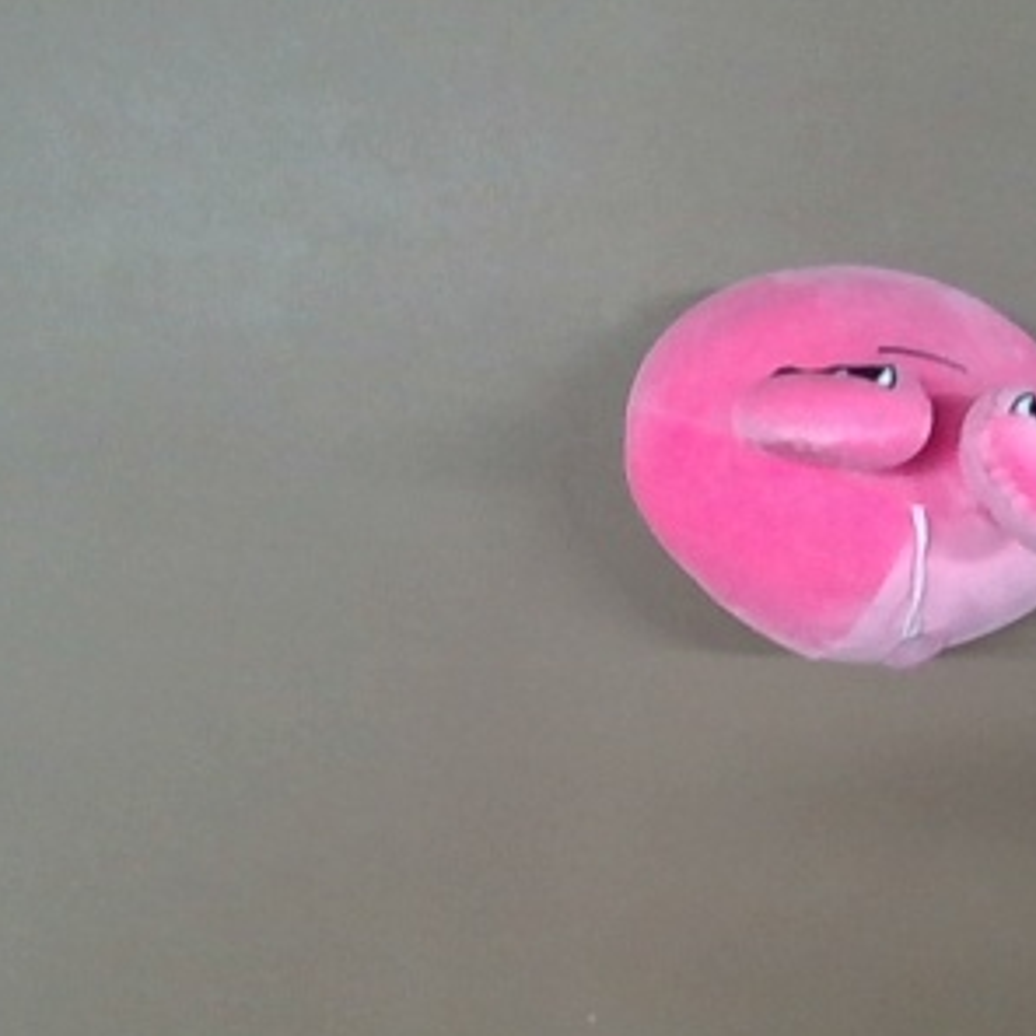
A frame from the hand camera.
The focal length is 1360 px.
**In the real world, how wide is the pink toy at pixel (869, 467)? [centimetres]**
roughly 16.5 centimetres

